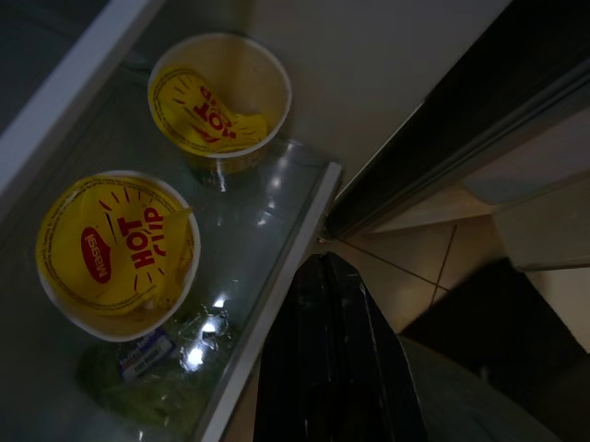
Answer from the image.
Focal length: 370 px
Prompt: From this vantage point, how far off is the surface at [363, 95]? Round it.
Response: About 0.26 metres

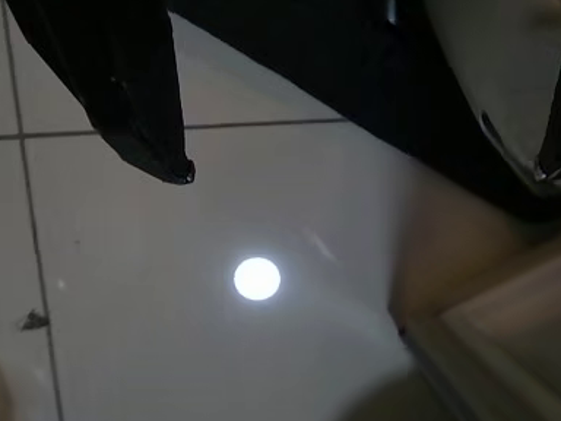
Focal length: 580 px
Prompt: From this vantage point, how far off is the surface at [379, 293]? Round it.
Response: About 0.61 metres

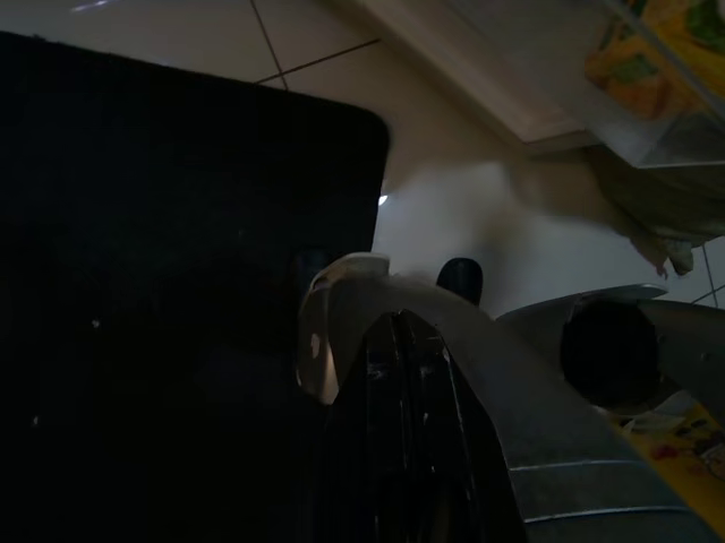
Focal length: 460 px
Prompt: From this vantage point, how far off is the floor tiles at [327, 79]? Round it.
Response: About 0.62 metres

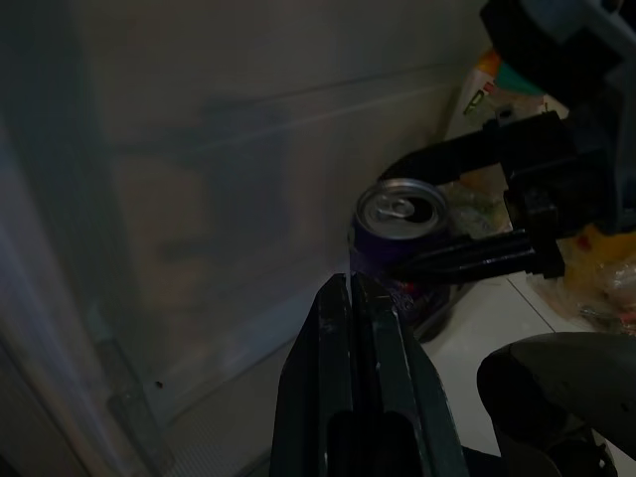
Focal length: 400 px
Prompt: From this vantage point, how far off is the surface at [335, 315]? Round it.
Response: About 0.08 metres

